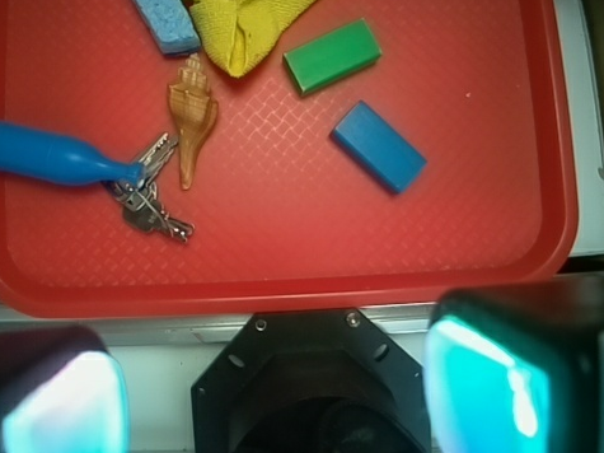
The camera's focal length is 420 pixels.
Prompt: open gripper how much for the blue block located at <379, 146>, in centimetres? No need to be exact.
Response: ~3 centimetres

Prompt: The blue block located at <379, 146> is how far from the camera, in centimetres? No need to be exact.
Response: ~28 centimetres

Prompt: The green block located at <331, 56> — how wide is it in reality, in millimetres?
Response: ~31 millimetres

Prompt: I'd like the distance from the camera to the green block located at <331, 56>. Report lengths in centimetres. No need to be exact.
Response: ~27 centimetres

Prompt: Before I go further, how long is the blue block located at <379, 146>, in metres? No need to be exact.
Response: ~0.06 metres

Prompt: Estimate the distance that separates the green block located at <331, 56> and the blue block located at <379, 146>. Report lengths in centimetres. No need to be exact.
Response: ~7 centimetres

